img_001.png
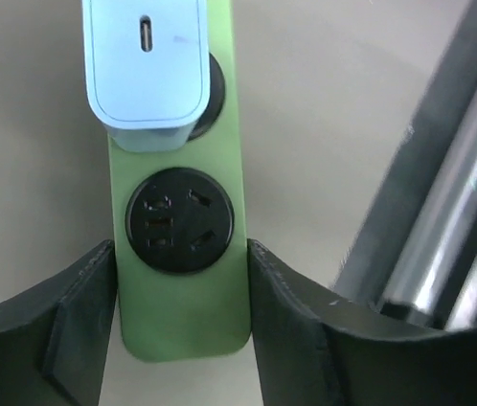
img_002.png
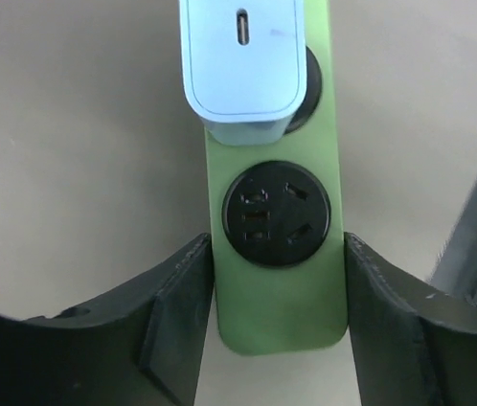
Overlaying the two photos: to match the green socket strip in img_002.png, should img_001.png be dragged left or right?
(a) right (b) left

(a)

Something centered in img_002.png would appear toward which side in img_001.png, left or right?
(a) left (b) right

(a)

